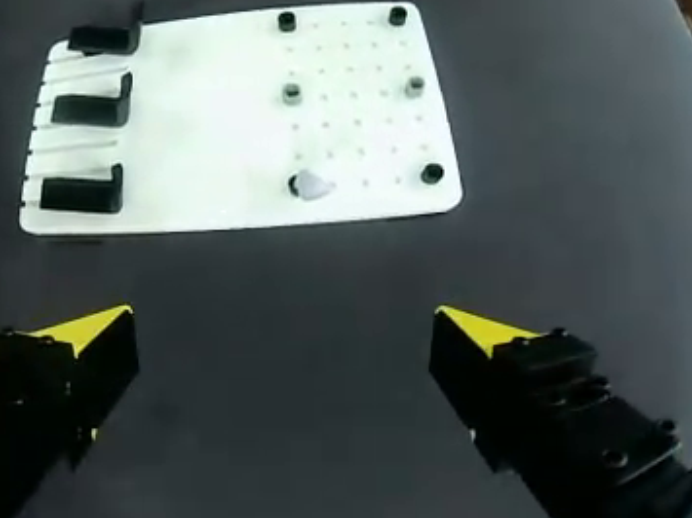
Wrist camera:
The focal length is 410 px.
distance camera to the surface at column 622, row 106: 10.9 in
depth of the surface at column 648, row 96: 11.1 in
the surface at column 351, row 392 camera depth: 9.3 in
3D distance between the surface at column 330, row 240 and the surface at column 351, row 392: 3.6 in
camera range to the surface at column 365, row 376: 9.3 in
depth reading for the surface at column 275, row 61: 9.8 in
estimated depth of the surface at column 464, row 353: 4.2 in
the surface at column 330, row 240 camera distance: 9.6 in
